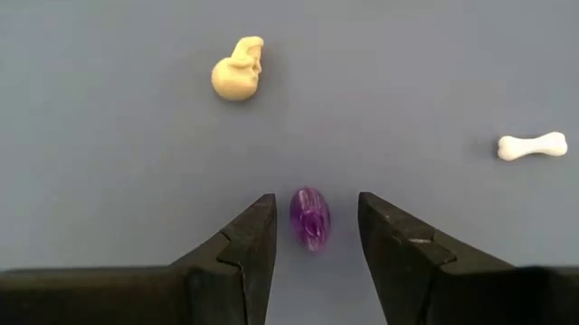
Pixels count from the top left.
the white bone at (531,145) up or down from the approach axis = Up.
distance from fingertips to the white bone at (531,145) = 8.7 centimetres.
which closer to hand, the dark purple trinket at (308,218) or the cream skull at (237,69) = The dark purple trinket.
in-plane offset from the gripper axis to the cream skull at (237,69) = 2.8 centimetres to the left, 5.0 centimetres up.
